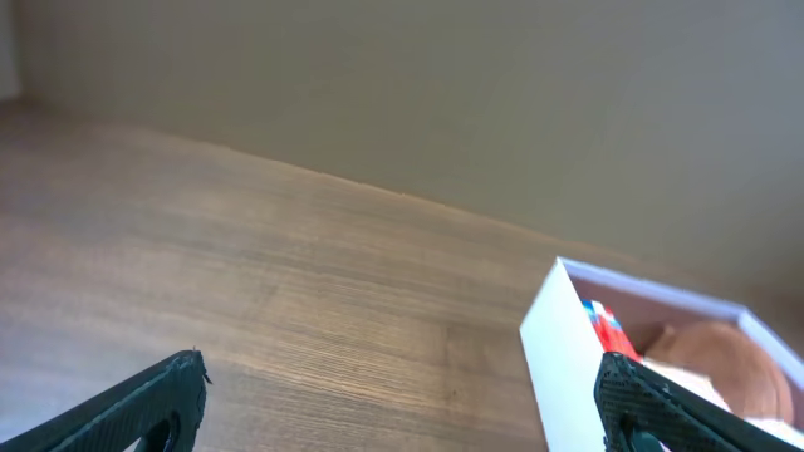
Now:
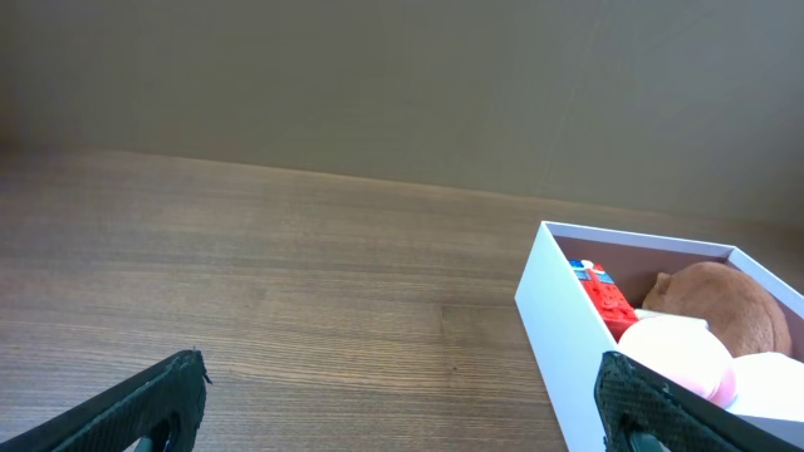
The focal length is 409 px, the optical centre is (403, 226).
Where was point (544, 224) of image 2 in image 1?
[560, 261]
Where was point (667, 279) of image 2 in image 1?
[674, 333]
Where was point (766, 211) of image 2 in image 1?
[775, 279]
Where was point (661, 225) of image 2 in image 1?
[669, 278]
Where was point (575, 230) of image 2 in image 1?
[589, 272]
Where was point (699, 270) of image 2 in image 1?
[706, 329]
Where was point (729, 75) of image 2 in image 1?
[754, 141]
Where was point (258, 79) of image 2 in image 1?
[295, 80]
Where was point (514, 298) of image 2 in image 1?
[519, 330]
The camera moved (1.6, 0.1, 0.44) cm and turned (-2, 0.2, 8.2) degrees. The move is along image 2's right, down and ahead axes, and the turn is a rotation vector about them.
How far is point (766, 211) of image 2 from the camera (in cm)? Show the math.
Match in image 1: (775, 279)
Lens distortion: small
Corrected for the turn = (775, 279) rotated by (2, -0.2, -8.2) degrees = (775, 211)
Parallax in x = 775 − 766 = 9 px, too small to triangulate
Depth by eye ≈ 67.4 cm
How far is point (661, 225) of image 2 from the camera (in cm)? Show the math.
Match in image 1: (669, 278)
Lens distortion: small
Corrected for the turn = (669, 278) rotated by (2, -0.2, -8.2) degrees = (670, 225)
Parallax in x = 670 − 661 = 9 px, too small to triangulate
Depth by eye ≈ 62.7 cm
